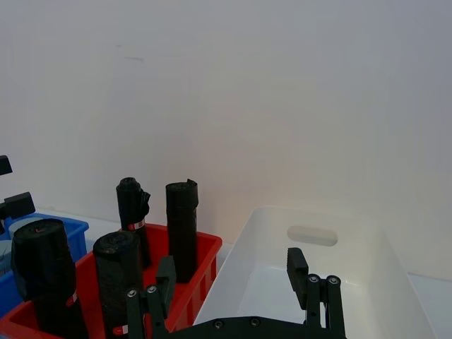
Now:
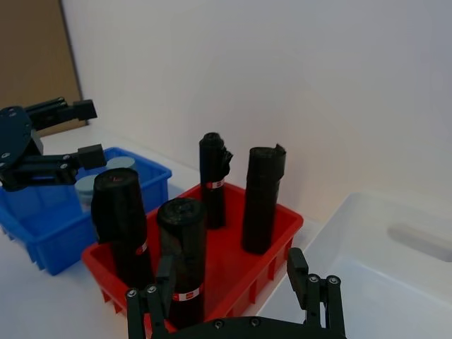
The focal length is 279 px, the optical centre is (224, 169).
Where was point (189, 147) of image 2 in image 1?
[100, 200]
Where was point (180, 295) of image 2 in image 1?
[123, 327]
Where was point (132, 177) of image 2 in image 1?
[56, 226]
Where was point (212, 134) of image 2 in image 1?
[127, 179]
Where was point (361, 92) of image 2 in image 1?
[246, 129]
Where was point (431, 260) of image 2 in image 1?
[320, 248]
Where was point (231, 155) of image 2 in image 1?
[148, 195]
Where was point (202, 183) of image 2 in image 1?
[123, 227]
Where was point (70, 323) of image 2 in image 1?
out of view
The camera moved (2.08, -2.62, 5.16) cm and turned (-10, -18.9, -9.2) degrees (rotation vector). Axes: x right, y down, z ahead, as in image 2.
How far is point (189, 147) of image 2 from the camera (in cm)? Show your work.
In image 1: (100, 200)
Lens distortion: small
With the camera's turn undone = (100, 200) rotated by (10, 18.9, 9.2) degrees = (200, 139)
Disparity in x = 200 − 189 = 11 px
Pixels from centre = 200 − 224 = -24 px
Depth = (focal length × move right − pixels from centre × move ahead) / disparity = (279 × 2.08 − (-24) × 5.16) / 11 = (580.32 − (-123.84)) / 11 = 704.16 / 11 = 64.0 cm
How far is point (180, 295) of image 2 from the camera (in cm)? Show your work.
In image 1: (123, 327)
Lens distortion: small
With the camera's turn undone = (123, 327) rotated by (10, 18.9, 9.2) degrees = (206, 251)
Disparity in y = 251 − 295 = -44 px
Pixels from centre = 251 − 169 = 82 px
Depth = (focal length × move down − pixels from centre × move ahead) / disparity = (279 × (-2.62) − 82 × 5.16) / (-44) = (-730.98 − 423.12) / (-44) = -1154.1 / (-44) = 26.2 cm
